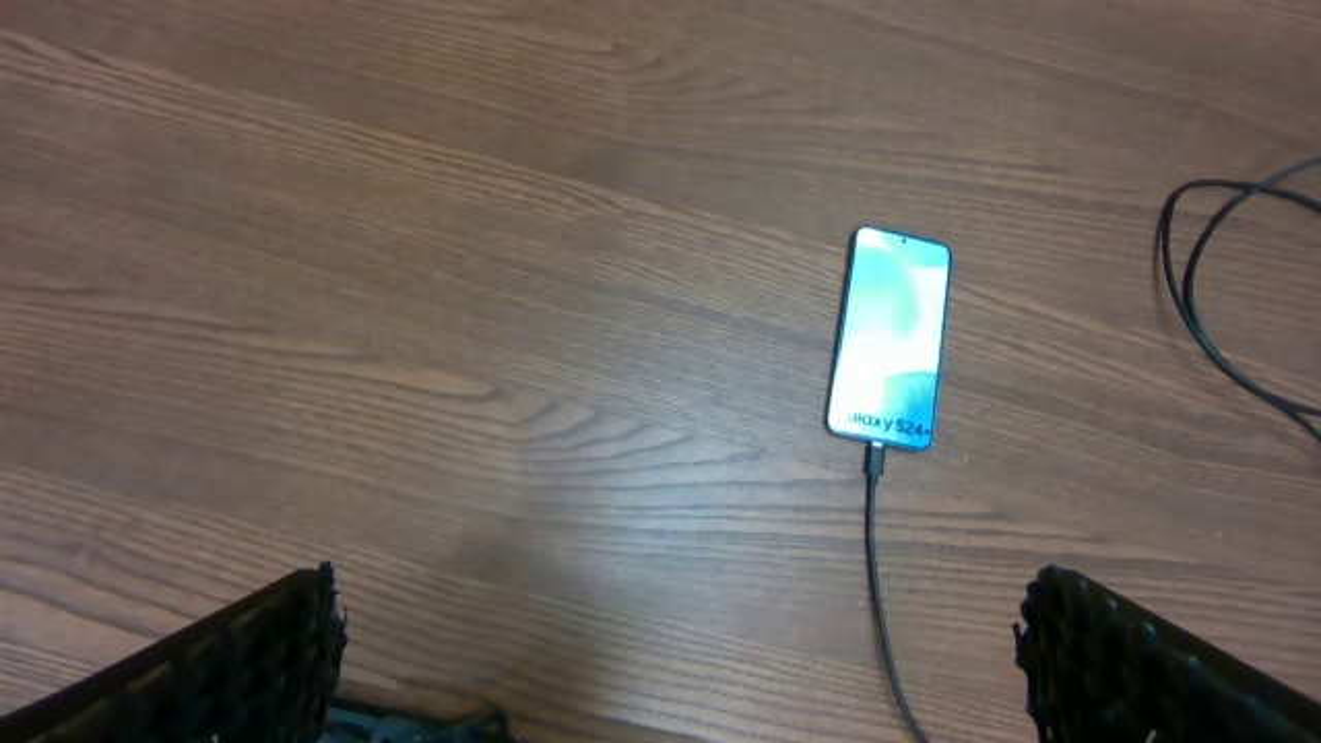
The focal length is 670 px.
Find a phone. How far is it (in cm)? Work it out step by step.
Pixel: (896, 285)
Edge pixels: (878, 442), (905, 236)
Size in the image = √((905 − 878)² + (442 − 236)²) = 208 px
True size ≈ 15.6 cm
Depth = focal length × true size / size in the image = 670 × 15.6 / 208 = 50.2 cm
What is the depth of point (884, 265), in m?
0.488
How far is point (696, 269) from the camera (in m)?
0.481
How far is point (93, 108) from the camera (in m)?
0.461
